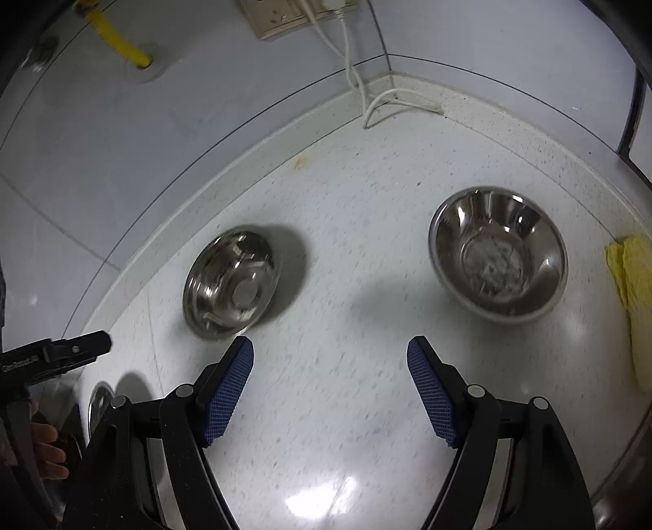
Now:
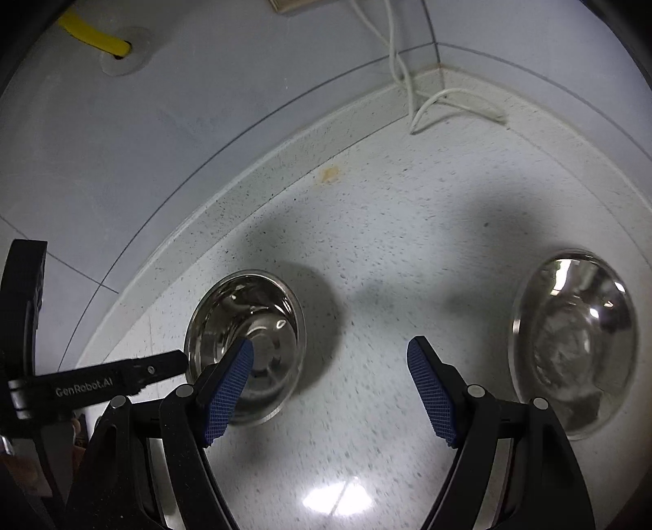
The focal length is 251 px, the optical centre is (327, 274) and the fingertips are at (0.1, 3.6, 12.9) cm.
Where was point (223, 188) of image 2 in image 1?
[216, 175]
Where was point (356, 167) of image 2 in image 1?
[320, 156]
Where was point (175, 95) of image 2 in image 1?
[182, 101]
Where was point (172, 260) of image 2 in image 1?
[171, 237]
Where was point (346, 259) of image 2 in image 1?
[311, 217]
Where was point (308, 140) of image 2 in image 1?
[284, 136]
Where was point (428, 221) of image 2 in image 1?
[372, 186]
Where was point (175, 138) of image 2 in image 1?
[180, 135]
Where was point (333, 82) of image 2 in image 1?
[302, 91]
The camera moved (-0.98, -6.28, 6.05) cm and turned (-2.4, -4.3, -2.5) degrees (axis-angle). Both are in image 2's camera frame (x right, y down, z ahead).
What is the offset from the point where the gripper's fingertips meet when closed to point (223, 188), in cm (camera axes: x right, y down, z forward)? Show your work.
In image 1: (216, 175)
Lens distortion: too large to triangulate
Estimated depth: about 25.9 cm
Right of the camera: about -11.9 cm
Down from the camera: about -9.9 cm
From the fingertips = (right, down, depth) - fingertips = (-11.9, -9.9, 25.9) - (0.1, 3.6, 12.9) = (-12.0, -13.5, 13.0) cm
Between the fingers? no
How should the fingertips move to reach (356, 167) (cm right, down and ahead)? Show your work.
In image 1: (320, 156)
Lens distortion: too large to triangulate
Estimated depth: about 25.9 cm
Right of the camera: about 3.3 cm
Down from the camera: about -11.9 cm
From the fingertips = (right, down, depth) - fingertips = (3.3, -11.9, 25.9) - (0.1, 3.6, 12.9) = (3.2, -15.5, 13.0) cm
Between the fingers? no
